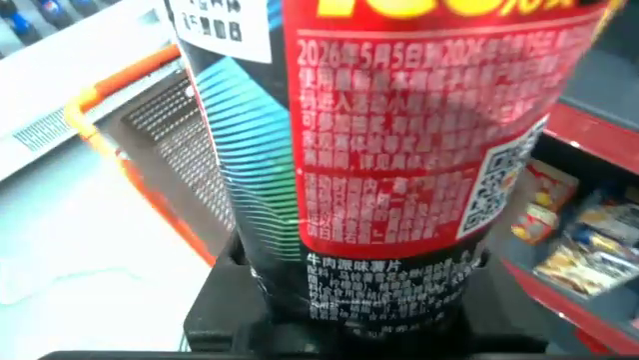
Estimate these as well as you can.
What's the camera depth reading for point (x=589, y=217)?
Around 0.531 meters
how far between point (x=578, y=277) and point (x=201, y=209)
Around 0.630 meters
How much distance separates the camera from point (x=578, y=277)?
Around 0.566 meters
